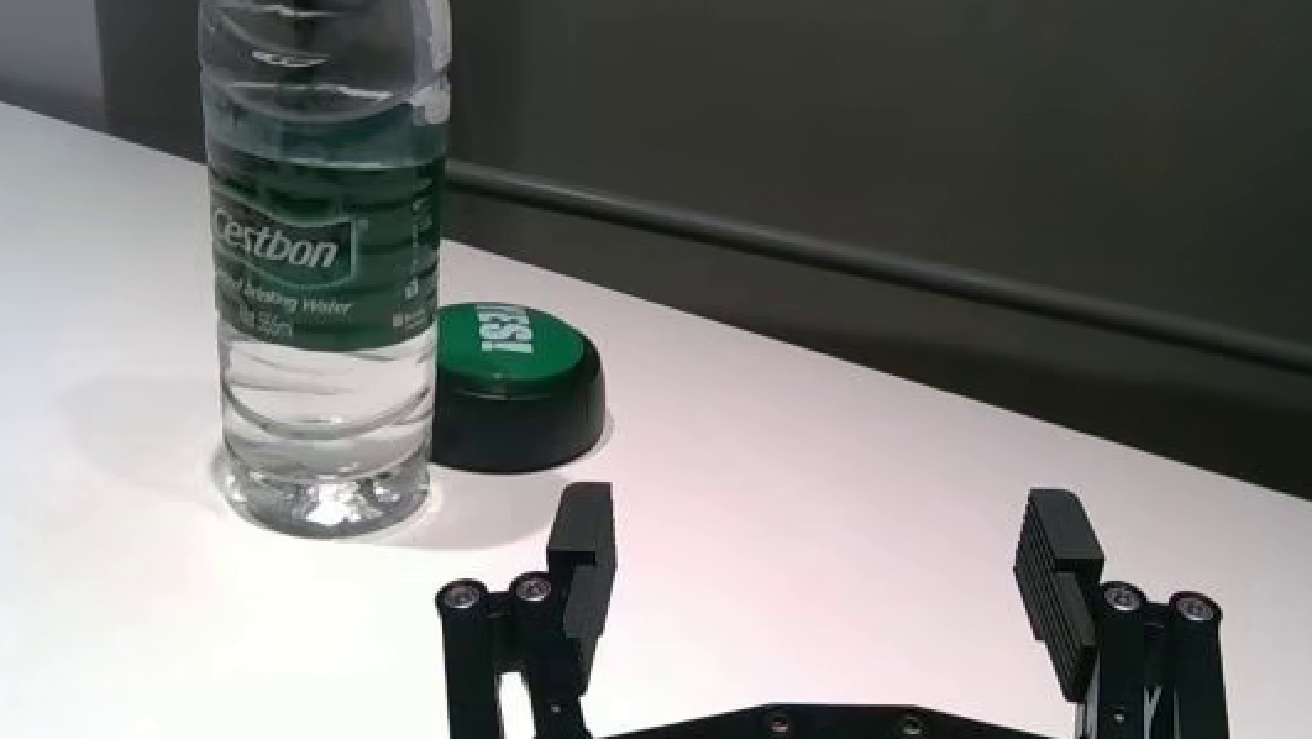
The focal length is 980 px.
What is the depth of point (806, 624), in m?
0.323
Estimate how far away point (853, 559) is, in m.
0.362
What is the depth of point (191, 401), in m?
0.351
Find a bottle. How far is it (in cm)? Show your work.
Position in the image: (322, 11)
Edges: (208, 163), (443, 163)
Span in pixels = 443 - 208 = 235 px
Actual span ≈ 5.7 cm
Depth = focal length * actual span / span in pixels = 980 * 5.7 / 235 = 23.8 cm
